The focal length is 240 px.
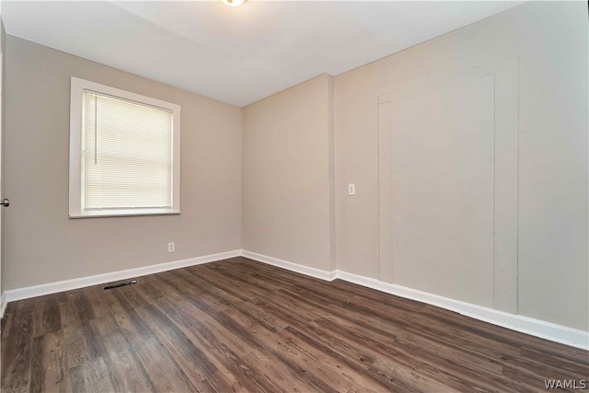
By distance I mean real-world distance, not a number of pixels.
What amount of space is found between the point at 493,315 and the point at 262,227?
291 centimetres

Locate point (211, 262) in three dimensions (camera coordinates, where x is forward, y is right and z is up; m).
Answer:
(3.76, -1.29, -1.02)

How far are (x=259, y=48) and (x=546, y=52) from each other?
7.85ft

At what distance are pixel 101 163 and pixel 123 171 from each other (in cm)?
24

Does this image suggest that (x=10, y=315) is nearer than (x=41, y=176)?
Yes

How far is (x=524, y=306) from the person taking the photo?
1883 millimetres

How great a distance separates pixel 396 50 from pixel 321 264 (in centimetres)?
256

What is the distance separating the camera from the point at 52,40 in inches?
94.8

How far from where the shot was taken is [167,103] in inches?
133

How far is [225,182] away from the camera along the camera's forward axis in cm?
408

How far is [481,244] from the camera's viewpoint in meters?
2.07

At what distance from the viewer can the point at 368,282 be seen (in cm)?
280

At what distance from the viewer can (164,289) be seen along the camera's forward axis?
2691mm

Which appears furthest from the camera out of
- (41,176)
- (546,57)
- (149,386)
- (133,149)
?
(133,149)

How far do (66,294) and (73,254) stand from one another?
417 millimetres

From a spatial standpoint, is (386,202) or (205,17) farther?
(386,202)

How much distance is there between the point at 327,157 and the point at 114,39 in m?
2.51

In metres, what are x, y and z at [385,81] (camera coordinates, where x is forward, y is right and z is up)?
(2.67, 0.99, 1.26)

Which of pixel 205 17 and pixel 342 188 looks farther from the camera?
pixel 342 188

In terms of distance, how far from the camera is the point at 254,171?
406 centimetres

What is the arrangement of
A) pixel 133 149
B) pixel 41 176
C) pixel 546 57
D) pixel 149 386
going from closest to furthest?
pixel 149 386 → pixel 546 57 → pixel 41 176 → pixel 133 149

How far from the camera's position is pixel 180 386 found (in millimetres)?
1335

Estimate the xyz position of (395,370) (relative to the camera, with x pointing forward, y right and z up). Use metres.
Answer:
(1.46, 0.61, -1.04)
